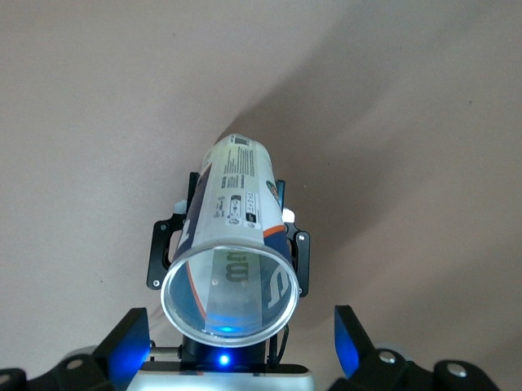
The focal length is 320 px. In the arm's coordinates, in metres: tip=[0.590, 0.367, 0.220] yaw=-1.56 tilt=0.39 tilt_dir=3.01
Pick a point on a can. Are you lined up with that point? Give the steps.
Can: pixel (247, 303)
Going straight down, the gripper lands at: (249, 251)
Error right in the image ≈ 0.000 m
Error up in the image ≈ -0.022 m
Image right, in the arm's axes = (cos(yaw), sin(yaw)) = (cos(-1.56), sin(-1.56)) = (0.011, -1.000)
Image up, in the arm's axes = (-sin(yaw), cos(yaw)) = (1.000, 0.011)
Move = error right × image right + error up × image up = 0.000 × (0.011, -1.000) + (-0.022) × (1.000, 0.011) = (-0.022, 0.000) m
New position = tip + move = (0.590, 0.367) + (-0.022, 0.000) = (0.568, 0.367) m
Distance to move = √((-0.022)² + 0.000²) = 0.022 m
Lined up (within 0.02 m)? 0.022 ≥ 0.02, so no
